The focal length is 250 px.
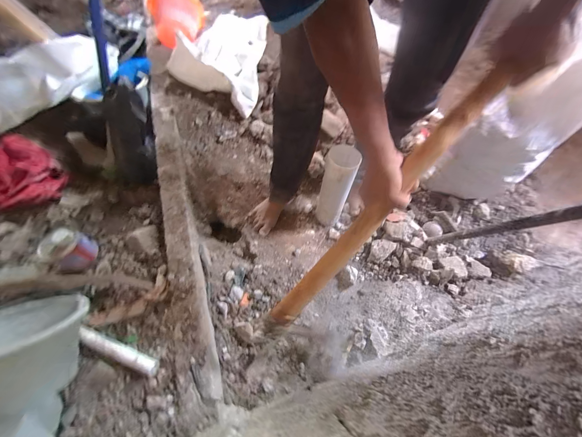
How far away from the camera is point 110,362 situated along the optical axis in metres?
0.610

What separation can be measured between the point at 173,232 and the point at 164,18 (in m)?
0.908

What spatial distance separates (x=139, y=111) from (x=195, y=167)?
0.793 ft

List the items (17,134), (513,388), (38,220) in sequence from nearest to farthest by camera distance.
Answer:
(513,388)
(38,220)
(17,134)

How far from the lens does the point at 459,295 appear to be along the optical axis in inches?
31.71

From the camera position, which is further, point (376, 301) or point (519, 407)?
point (376, 301)

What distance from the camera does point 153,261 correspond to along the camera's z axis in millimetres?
759

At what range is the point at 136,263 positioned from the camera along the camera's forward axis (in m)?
0.746

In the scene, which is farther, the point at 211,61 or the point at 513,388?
the point at 211,61

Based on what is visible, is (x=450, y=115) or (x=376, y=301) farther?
(x=376, y=301)

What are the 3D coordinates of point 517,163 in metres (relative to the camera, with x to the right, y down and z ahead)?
(0.676, -0.165, 0.747)

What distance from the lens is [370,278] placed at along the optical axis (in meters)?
0.830

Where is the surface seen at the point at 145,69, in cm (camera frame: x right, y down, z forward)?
(-61.2, -62.5, 104.9)

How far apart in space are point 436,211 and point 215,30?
1.248m

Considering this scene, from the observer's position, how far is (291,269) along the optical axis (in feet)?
2.681

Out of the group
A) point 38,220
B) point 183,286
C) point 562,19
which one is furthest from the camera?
point 38,220

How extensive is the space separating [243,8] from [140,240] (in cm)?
127.9

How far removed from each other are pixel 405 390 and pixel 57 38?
58.17 inches

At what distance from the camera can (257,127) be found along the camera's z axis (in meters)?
1.035

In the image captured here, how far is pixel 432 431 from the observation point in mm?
221

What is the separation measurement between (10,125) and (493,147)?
1.633 meters

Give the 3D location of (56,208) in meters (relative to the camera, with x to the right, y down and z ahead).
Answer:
(-0.743, -0.032, 0.791)

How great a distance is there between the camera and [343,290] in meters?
0.795
